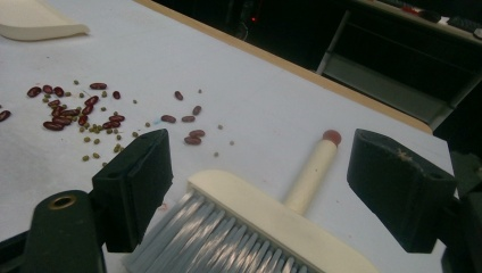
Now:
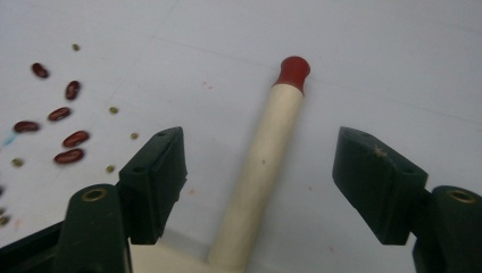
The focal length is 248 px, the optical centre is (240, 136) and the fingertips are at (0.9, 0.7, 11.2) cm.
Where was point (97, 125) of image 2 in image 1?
[209, 131]
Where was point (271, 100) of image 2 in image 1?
[319, 146]
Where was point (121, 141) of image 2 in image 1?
[223, 143]
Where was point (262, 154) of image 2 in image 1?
[315, 166]
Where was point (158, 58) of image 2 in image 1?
[247, 111]
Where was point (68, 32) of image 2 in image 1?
[195, 83]
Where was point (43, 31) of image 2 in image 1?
[182, 78]
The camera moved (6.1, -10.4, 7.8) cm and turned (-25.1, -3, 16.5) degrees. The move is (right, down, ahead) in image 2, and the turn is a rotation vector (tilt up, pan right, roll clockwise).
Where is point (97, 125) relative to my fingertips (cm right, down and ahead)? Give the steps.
Match in image 1: (209, 131)
Lens distortion: small
Corrected for the turn = (209, 131) rotated by (25.1, 3, -16.5) degrees = (203, 24)
Shift in x = 203 − 97 = 106 px
Pixels from centre = 203 − 240 = -37 px
Depth = (focal length × move right − pixels from centre × move ahead) / shift = (248 × 6.1 − (-37) × 7.8) / 106 = (1512.8 − (-288.6)) / 106 = 1801.4 / 106 = 17.0 cm
Right of the camera = (x − centre x) × depth / focal length = (97 − 240) × 17.0 / 248 = -9.8 cm
Down from the camera = (y − centre y) × depth / focal length = (125 − 136) × 17.0 / 248 = -0.8 cm
From the fingertips = (right, down, depth) − fingertips = (-9.8, -0.8, 17.0) − (0.9, 0.7, 11.2) = (-10.7, -1.5, 5.8) cm
Between the fingers? no
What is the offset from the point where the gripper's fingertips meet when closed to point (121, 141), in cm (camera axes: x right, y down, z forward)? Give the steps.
Match in image 1: (223, 143)
Lens distortion: small
Corrected for the turn = (223, 143) rotated by (25.1, 3, -16.5) degrees = (221, 33)
Shift in y = 33 − 141 = -108 px
Pixels from centre = 33 − 136 = -103 px
Depth = (focal length × move down − pixels from centre × move ahead) / shift = (248 × (-10.4) − (-103) × 7.8) / (-108) = (-2579.2 − (-803.4)) / (-108) = -1775.8 / (-108) = 16.4 cm
Right of the camera = (x − centre x) × depth / focal length = (121 − 240) × 16.4 / 248 = -7.9 cm
Down from the camera = (y − centre y) × depth / focal length = (141 − 136) × 16.4 / 248 = 0.3 cm
From the fingertips = (right, down, depth) − fingertips = (-7.9, 0.3, 16.4) − (0.9, 0.7, 11.2) = (-8.8, -0.4, 5.2) cm
Between the fingers? no
